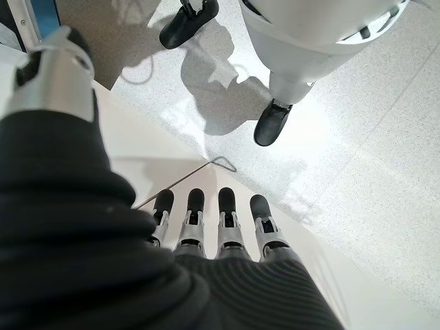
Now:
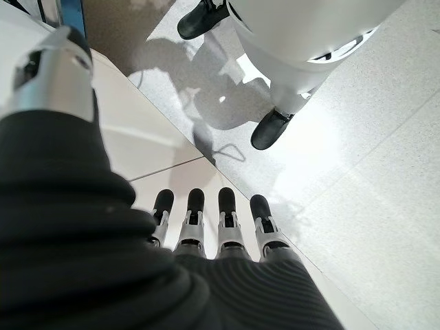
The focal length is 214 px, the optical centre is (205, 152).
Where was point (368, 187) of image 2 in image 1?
[378, 164]
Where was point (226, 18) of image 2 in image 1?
[208, 23]
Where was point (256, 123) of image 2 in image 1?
[255, 121]
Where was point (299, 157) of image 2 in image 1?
[304, 146]
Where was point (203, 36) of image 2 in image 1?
[187, 42]
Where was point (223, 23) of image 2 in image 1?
[205, 27]
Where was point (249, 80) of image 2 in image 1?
[242, 80]
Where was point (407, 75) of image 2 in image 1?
[395, 48]
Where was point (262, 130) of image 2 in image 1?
[264, 126]
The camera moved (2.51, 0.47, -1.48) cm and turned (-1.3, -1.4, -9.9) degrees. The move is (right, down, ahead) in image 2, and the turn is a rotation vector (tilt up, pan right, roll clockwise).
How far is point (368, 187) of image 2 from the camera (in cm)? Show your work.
In image 1: (378, 164)
Lens distortion: too large to triangulate
Estimated depth ≈ 57.2 cm
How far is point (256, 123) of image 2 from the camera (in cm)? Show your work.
In image 1: (255, 121)
Lens distortion: small
With the camera's turn undone = (255, 121) rotated by (1.3, 1.4, 9.9) degrees = (266, 125)
Parallax in x = 266 - 256 = 10 px
Pixels from centre = 266 - 205 = 61 px
Depth = (focal length · move right - pixels from centre · move ahead) / parallax = (214 · 2.51 - 61 · (-1.48)) / 10 = (537.14 - (-90.28)) / 10 = 627.42 / 10 = 62.7 cm
